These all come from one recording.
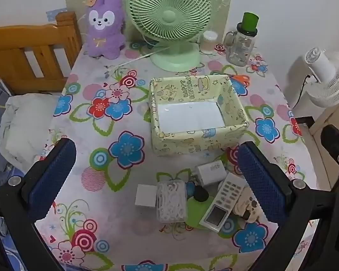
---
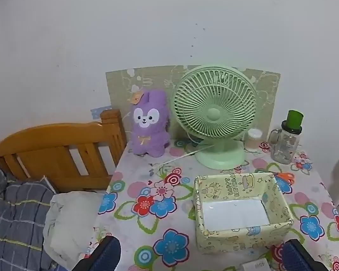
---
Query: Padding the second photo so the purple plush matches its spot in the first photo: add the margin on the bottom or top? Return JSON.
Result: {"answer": "bottom"}
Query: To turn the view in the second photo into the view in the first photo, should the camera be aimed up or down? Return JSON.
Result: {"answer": "down"}
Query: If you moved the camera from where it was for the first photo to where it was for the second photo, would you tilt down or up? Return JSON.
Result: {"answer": "up"}
